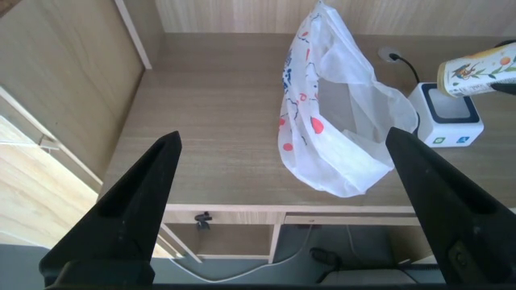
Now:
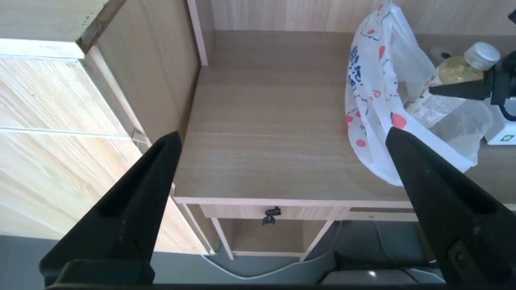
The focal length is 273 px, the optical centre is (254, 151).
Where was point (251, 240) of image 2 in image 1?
[217, 243]
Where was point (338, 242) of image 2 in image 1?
[307, 244]
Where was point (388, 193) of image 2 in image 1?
[315, 198]
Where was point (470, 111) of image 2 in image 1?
[402, 113]
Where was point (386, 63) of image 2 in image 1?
[309, 66]
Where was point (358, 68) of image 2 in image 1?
[289, 70]
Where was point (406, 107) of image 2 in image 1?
[338, 110]
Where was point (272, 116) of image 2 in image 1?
[209, 120]
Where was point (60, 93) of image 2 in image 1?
out of view
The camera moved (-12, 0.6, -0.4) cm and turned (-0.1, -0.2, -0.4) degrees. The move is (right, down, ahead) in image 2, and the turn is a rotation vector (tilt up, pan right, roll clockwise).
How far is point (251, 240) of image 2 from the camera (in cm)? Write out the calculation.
Match in image 1: (217, 243)
Lens distortion: small
With the camera's turn undone = (217, 243) rotated by (0.1, 0.2, 0.4) degrees = (217, 242)
Parallax in x = 217 − 251 = -34 px
Pixels from centre = 217 − 254 = -37 px
Depth = (focal length × move right − pixels from centre × move ahead) / parallax = (273 × (-12) − (-37) × (-0.4)) / (-34) = (-3276 − 14.8) / (-34) = -3290.8 / (-34) = 96.8 cm
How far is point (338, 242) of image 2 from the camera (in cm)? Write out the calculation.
Match in image 1: (307, 244)
Lens distortion: small
With the camera's turn undone = (307, 244) rotated by (0.1, 0.2, 0.4) degrees = (307, 244)
Parallax in x = 307 − 338 = -31 px
Pixels from centre = 307 − 254 = 53 px
Depth = (focal length × move right − pixels from centre × move ahead) / parallax = (273 × (-12) − 53 × (-0.4)) / (-31) = (-3276 − (-21.2)) / (-31) = -3254.8 / (-31) = 105.0 cm
